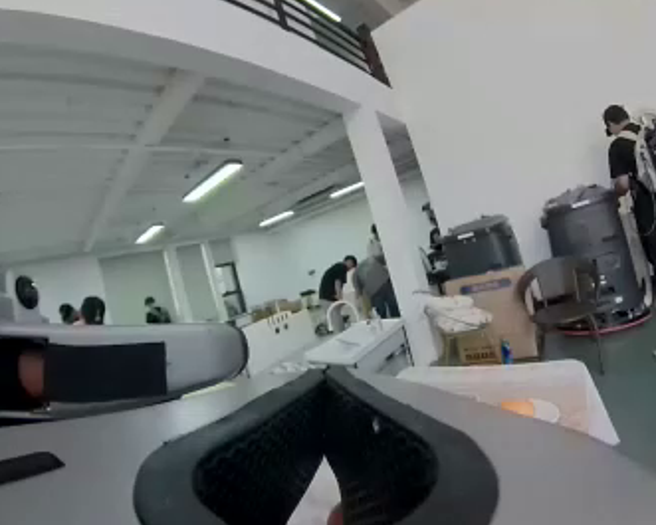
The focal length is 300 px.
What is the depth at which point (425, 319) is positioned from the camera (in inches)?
91.26

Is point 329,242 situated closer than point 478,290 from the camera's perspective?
No

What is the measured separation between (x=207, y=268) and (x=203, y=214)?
5.270 ft

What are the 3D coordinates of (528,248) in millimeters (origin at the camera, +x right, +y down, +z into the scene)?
(1831, -91, 2463)

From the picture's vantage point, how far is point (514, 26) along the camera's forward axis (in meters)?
2.02

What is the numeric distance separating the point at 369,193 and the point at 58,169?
2.86 meters

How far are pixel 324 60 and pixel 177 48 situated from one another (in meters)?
1.24

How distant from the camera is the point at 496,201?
2554mm

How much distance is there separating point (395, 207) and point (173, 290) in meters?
5.03

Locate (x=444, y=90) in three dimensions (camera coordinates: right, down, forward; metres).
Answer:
(1.182, -1.694, 2.579)

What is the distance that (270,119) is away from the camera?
8.425 ft

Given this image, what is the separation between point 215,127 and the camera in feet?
7.82

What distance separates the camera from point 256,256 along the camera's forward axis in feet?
21.81

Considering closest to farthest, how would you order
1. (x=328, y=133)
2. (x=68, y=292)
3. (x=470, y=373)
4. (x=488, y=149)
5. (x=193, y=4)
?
(x=470, y=373), (x=193, y=4), (x=488, y=149), (x=328, y=133), (x=68, y=292)

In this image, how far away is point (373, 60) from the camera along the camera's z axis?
2.98 meters

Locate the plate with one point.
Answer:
(534,411)

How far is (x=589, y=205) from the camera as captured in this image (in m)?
1.58

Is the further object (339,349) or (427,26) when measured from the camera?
(427,26)
